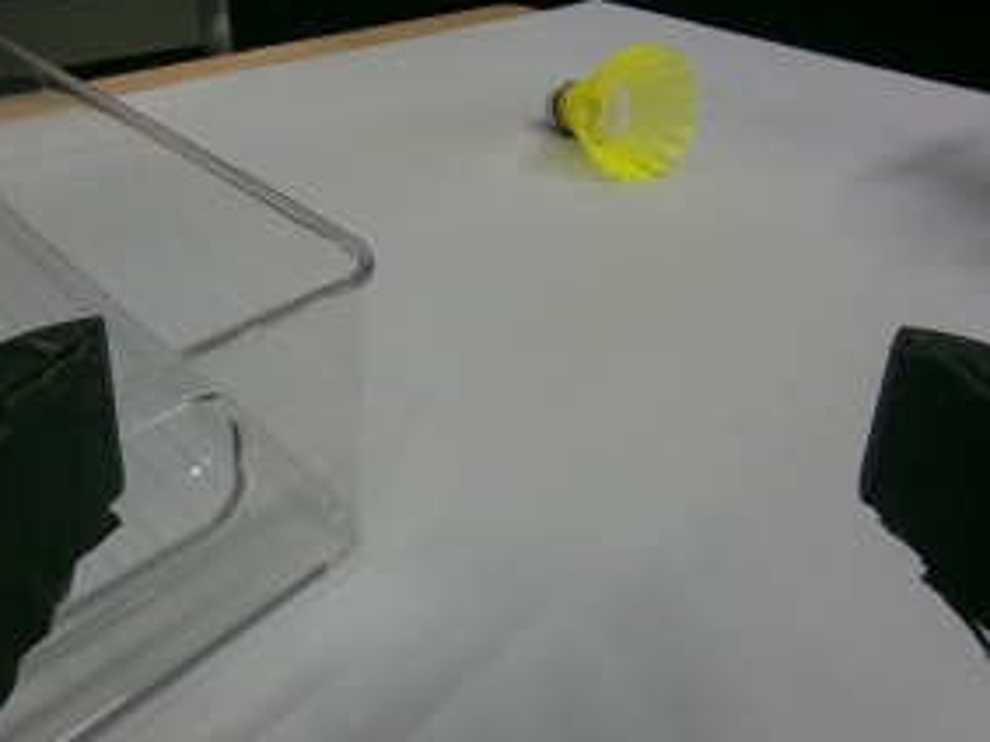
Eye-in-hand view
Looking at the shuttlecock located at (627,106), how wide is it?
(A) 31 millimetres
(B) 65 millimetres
B
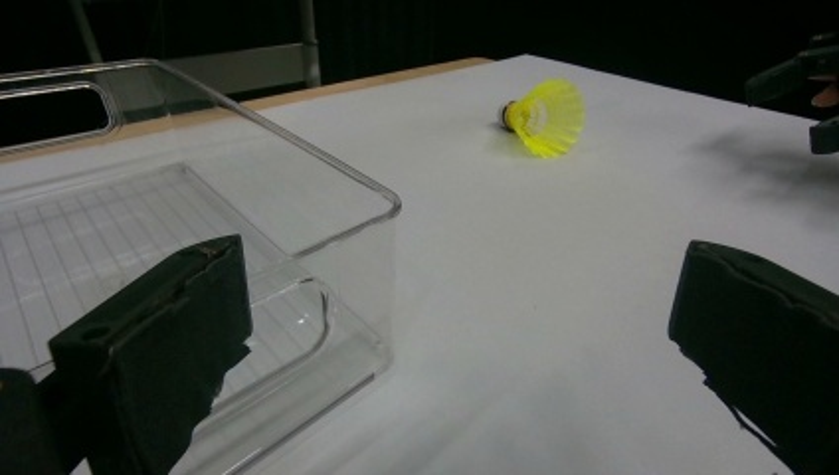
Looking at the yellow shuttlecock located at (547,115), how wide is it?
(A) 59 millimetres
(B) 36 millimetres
A
